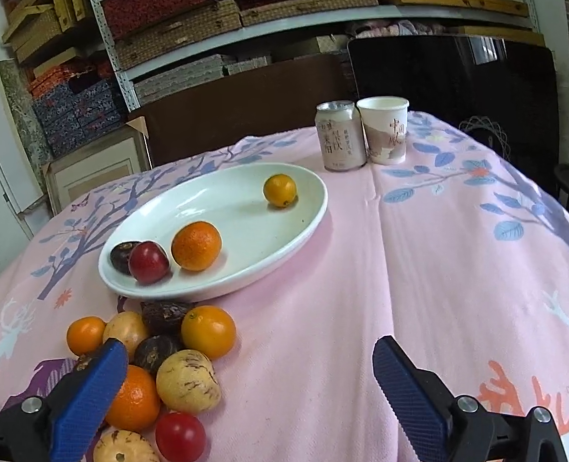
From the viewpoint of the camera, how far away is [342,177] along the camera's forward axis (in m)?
0.41

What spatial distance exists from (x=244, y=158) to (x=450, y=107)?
90.9 cm

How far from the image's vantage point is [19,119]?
1.07 meters

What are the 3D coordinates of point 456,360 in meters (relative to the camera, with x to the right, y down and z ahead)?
(0.107, 0.076, 0.154)

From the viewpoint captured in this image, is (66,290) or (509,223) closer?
(509,223)

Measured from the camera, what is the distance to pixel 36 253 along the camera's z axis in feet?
1.43

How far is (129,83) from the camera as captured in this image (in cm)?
110.7

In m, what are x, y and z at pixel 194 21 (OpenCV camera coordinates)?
(-0.320, -0.824, 0.957)

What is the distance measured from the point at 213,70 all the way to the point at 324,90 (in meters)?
0.46

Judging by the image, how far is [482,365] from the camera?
145mm

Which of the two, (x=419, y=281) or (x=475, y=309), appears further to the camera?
(x=419, y=281)

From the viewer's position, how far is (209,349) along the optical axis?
187 millimetres

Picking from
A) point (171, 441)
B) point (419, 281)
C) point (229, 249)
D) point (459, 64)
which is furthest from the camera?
point (459, 64)

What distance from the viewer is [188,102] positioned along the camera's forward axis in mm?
1130

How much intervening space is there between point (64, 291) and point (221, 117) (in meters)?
0.99

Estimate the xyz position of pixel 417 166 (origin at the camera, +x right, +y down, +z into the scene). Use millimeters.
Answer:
(179, -88, 380)

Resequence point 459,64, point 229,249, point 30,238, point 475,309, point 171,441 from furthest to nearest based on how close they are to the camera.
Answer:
point 30,238 → point 459,64 → point 229,249 → point 475,309 → point 171,441

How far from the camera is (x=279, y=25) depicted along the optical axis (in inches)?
39.07

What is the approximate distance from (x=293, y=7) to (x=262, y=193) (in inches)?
38.44

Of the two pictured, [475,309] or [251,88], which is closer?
[475,309]

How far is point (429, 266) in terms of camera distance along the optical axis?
22.7cm

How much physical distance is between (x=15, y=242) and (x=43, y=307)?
1231 mm

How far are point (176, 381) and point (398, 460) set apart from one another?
0.13 metres
